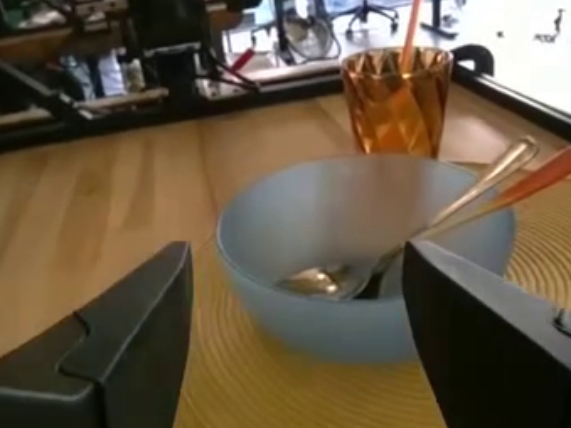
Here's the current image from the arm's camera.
> wrist camera vertical offset from the tool axis to the silver spoon
Roughly is fine.
Down 135 mm.
> Looking at the image, is the silver spoon situated on the gripper's left or right?
Right.
> Along the tool's pointing axis, how far past the tip is the silver spoon? Roughly is fine.
217 mm.
